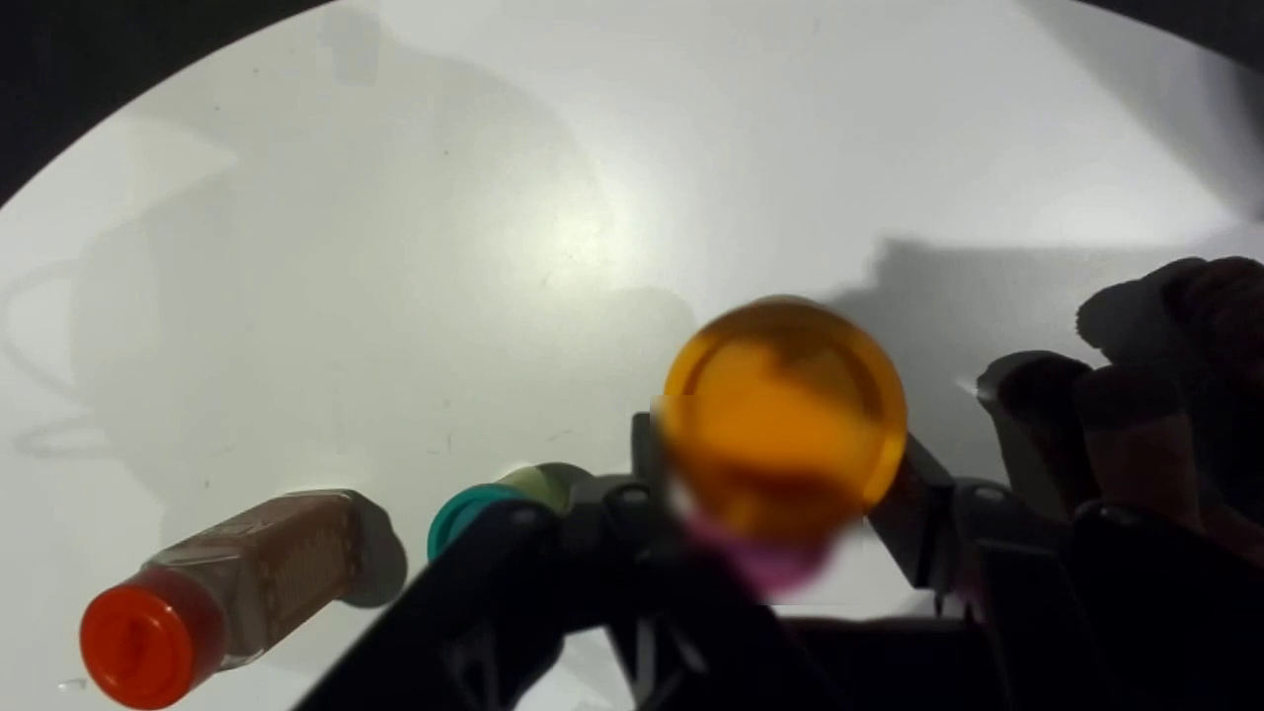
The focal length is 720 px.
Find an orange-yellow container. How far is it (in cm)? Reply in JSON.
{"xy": [783, 413], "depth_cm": 15.4}
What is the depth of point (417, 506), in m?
0.331
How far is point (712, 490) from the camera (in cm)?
15.5
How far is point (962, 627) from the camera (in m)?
0.097
